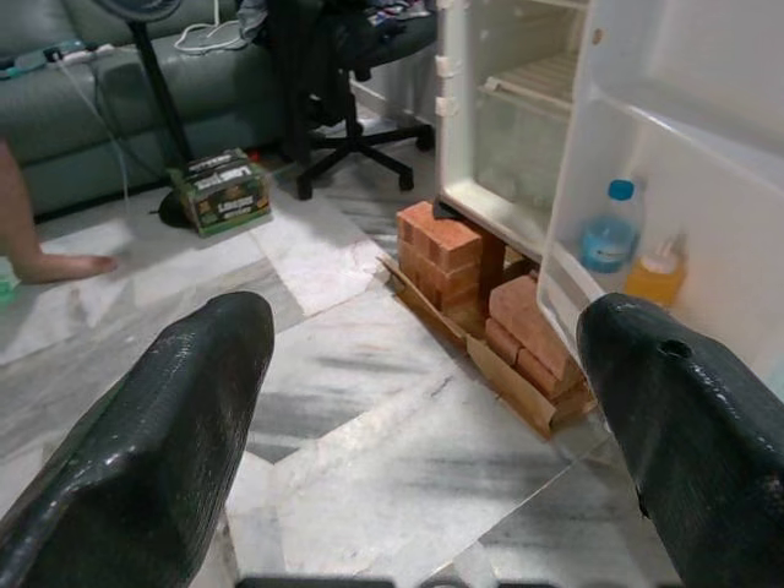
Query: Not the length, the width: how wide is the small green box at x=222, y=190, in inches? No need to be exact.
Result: Close to 10 in.
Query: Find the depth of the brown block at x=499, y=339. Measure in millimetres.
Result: 943 mm, roughly.
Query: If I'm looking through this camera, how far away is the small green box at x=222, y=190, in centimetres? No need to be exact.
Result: It's about 140 cm away.
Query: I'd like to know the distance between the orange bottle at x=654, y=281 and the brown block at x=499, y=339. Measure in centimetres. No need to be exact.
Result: Somewhere around 40 cm.
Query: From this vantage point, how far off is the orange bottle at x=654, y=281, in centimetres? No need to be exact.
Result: That's 57 cm.
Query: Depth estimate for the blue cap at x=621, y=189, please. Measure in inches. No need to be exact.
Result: That's 24 in.
